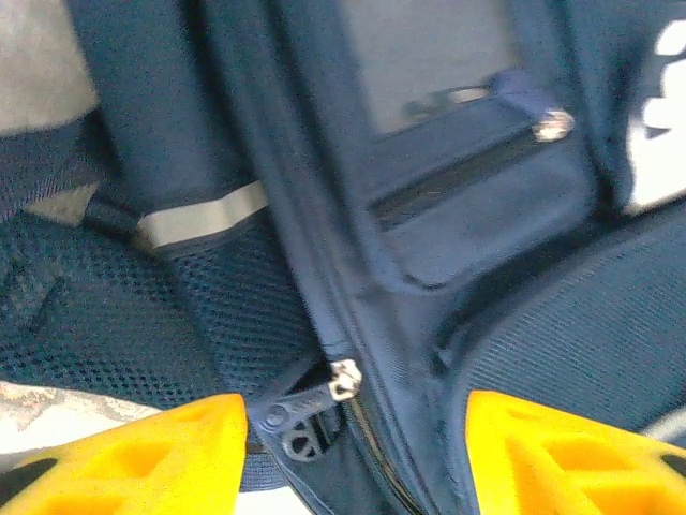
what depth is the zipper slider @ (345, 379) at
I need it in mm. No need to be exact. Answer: 168
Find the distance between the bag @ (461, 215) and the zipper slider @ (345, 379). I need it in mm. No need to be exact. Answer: 81
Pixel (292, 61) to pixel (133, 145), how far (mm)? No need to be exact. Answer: 61
